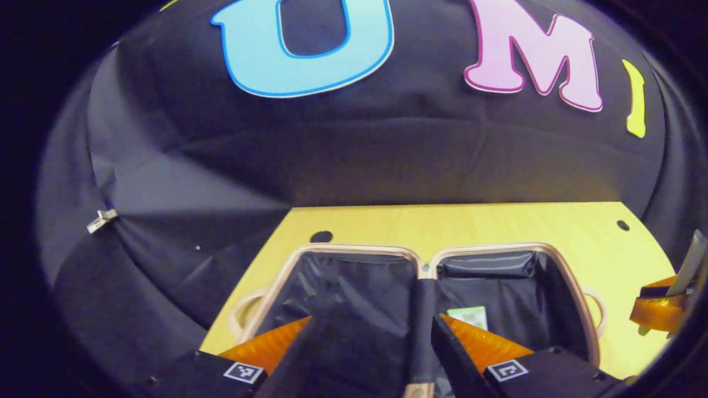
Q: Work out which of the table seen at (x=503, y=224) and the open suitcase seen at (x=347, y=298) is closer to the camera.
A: open suitcase
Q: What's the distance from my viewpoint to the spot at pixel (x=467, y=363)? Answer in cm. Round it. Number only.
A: 7
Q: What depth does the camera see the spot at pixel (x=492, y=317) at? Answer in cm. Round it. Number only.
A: 26
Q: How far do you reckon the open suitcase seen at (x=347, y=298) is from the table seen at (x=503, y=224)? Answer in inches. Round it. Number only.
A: 16
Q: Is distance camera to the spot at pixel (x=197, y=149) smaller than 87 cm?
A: Yep
